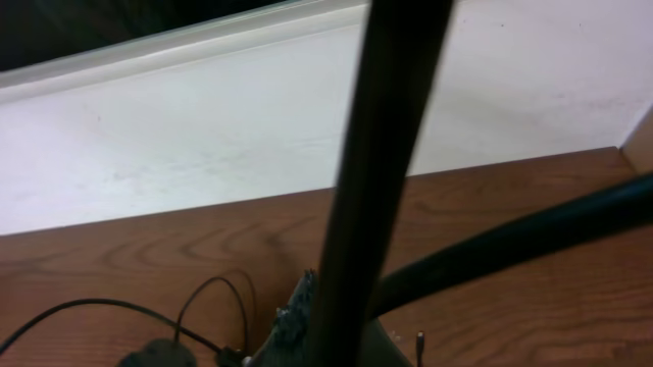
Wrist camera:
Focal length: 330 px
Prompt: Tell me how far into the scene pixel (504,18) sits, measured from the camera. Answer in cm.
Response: 43.2

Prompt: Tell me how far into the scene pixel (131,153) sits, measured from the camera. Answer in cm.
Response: 62.0

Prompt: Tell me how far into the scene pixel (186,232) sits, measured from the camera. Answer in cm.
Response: 75.3

